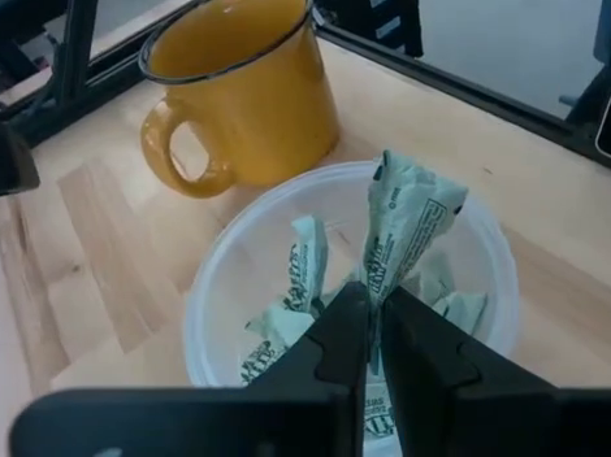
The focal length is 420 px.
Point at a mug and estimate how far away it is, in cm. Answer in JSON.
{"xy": [241, 21], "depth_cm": 28.5}
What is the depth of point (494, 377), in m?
0.061
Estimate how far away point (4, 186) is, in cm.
13.9
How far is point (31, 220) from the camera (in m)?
0.342
